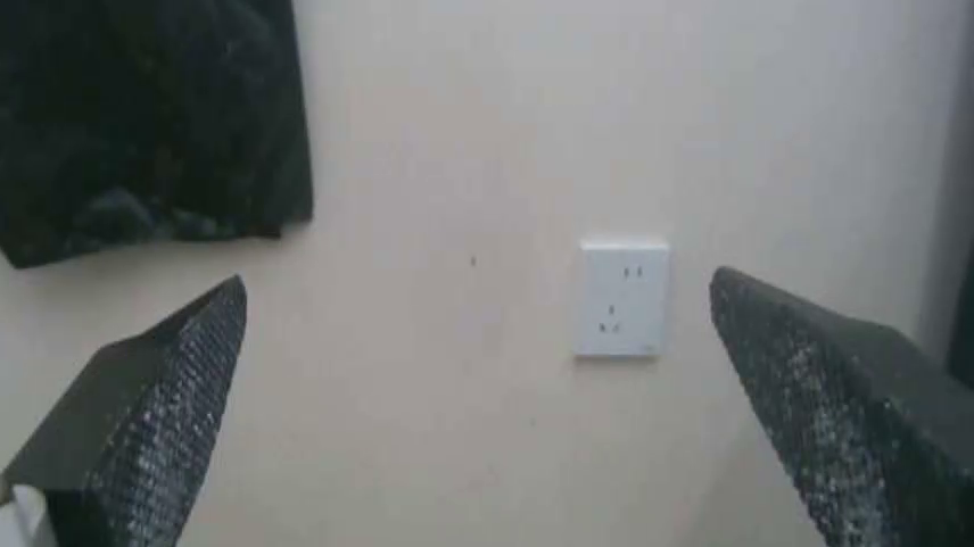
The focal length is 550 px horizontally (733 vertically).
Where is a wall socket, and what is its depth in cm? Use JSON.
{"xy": [622, 297], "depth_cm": 58.1}
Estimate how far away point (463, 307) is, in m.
0.574
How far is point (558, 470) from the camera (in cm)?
63.4
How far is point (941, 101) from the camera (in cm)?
53.5
